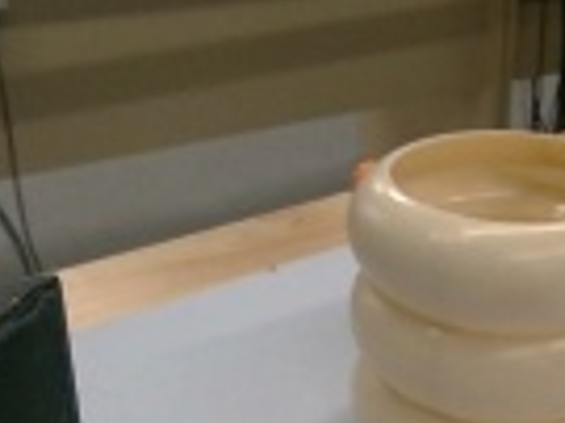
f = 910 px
* **the spot at (336,157) depth from viewpoint:** 244.2 cm.
* **depth of the cup located at (508,312):** 24.8 cm.
* **range to the spot at (420,358):** 27.0 cm.
